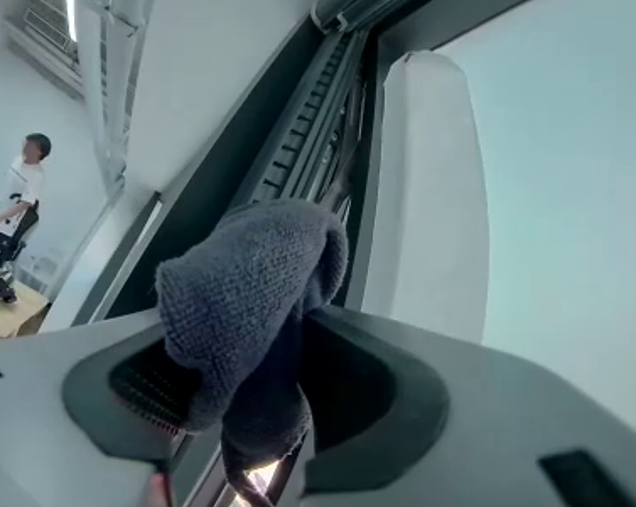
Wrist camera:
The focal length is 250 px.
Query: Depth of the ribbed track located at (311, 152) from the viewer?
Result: It's 0.159 metres away.
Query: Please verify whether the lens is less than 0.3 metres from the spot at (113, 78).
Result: no
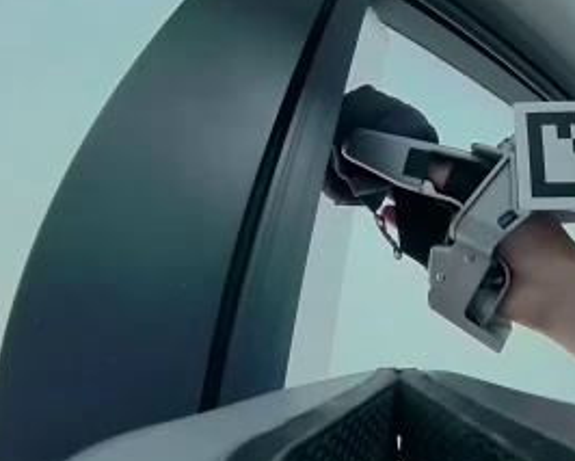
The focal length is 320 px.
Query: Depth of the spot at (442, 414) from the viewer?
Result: It's 0.076 metres away.
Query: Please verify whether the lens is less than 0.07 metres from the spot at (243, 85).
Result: no
